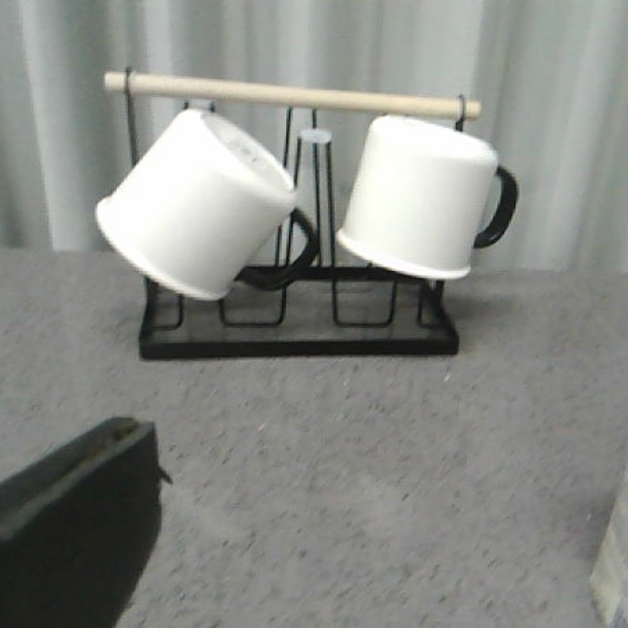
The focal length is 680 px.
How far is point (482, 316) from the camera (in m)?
0.59
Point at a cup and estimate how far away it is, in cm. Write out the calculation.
Position in the image: (424, 177)
Edges: (409, 274), (453, 130)
Apparent size = sqrt((453 - 409)^2 + (274 - 130)^2) = 151 px
True size ≈ 9.4 cm
Distance = focal length * true size / apparent size = 680 * 9.4 / 151 = 42.3 cm
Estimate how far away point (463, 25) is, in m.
0.56
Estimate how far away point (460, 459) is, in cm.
41.6
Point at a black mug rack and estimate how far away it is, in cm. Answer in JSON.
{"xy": [338, 311], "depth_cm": 55.8}
